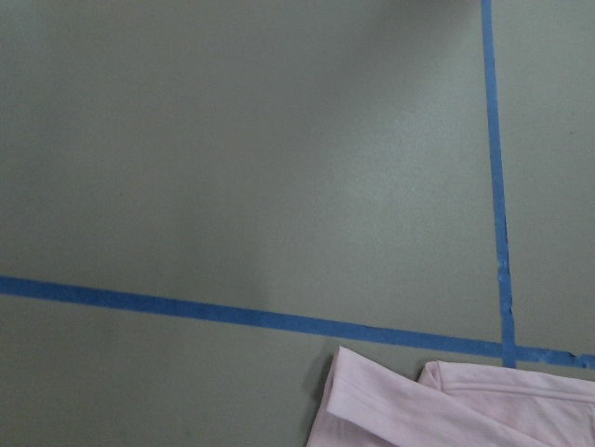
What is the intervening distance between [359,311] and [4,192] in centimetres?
22.2

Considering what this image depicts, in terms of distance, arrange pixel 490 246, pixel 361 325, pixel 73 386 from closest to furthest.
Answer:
pixel 73 386 → pixel 361 325 → pixel 490 246

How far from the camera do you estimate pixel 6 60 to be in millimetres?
271

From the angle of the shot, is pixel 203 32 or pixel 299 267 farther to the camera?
pixel 203 32

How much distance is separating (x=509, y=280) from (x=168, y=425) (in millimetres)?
241

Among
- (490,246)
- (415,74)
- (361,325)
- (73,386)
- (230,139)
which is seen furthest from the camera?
(415,74)

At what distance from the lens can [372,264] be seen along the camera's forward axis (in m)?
0.287

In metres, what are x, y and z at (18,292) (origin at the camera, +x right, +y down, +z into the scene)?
(-0.152, 0.036, 0.234)

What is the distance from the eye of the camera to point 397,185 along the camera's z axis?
0.309 metres

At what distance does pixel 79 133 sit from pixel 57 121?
15 millimetres

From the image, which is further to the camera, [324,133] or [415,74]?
[415,74]

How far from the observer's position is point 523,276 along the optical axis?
1.019 feet

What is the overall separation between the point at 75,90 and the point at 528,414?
1.154ft

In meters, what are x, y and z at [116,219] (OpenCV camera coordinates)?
(-0.108, -0.004, 0.258)

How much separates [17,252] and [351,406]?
0.207m

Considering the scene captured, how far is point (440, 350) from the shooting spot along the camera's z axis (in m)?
0.275

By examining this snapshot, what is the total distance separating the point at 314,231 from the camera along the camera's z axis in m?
0.283

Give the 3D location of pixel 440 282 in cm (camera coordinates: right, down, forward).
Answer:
(9.6, 3.8, 29.4)

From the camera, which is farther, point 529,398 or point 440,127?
point 440,127

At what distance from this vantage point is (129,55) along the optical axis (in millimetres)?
291

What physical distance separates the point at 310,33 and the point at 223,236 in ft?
0.563

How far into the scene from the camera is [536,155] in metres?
0.346

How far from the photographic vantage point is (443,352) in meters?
0.275
